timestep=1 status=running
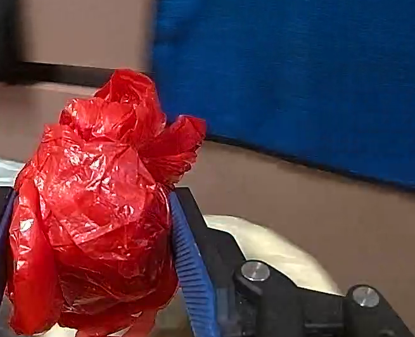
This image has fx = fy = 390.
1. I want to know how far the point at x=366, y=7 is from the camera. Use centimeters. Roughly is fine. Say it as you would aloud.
twenty-eight centimetres
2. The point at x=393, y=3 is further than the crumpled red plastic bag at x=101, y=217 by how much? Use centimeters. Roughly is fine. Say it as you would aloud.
eighteen centimetres
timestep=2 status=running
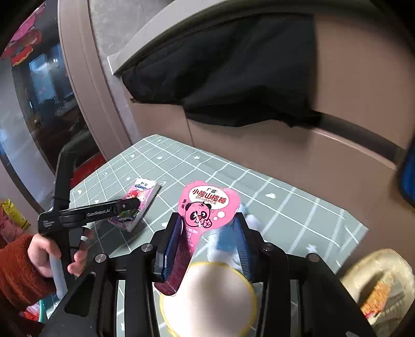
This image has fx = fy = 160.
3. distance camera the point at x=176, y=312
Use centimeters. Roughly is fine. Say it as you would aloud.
twelve centimetres
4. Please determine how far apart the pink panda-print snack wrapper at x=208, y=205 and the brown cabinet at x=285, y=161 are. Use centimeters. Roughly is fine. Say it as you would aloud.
eighteen centimetres
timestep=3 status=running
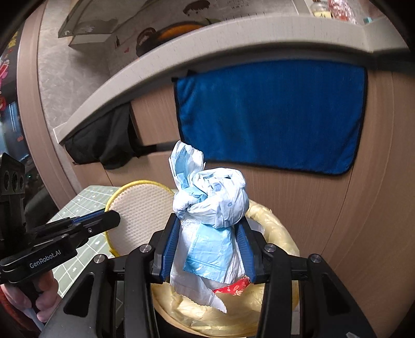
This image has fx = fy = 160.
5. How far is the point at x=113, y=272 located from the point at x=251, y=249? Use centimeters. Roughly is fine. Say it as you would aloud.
eight centimetres
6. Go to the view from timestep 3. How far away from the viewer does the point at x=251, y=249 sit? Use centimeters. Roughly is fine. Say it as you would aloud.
eight centimetres
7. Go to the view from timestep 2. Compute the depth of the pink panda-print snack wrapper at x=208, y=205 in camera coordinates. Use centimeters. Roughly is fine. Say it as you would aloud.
twelve centimetres
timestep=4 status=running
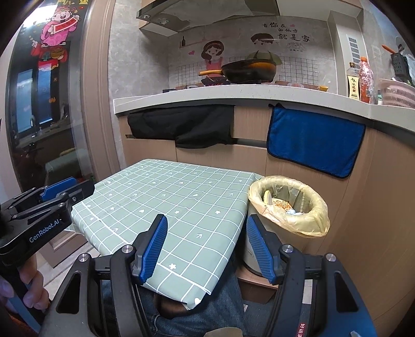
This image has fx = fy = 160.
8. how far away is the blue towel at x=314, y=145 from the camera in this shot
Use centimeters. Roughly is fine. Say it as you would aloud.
forty-seven centimetres
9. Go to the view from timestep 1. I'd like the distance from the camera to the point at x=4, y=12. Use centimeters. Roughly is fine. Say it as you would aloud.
thirty-two centimetres
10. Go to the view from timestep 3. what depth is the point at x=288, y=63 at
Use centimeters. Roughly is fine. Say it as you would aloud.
eighteen centimetres
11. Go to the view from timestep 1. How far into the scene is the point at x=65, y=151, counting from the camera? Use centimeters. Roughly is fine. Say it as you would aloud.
ten centimetres
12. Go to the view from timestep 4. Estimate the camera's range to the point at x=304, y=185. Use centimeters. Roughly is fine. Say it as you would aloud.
forty-seven centimetres
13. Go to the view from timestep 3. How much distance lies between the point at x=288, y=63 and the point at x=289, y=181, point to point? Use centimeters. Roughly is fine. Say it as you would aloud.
twenty-three centimetres
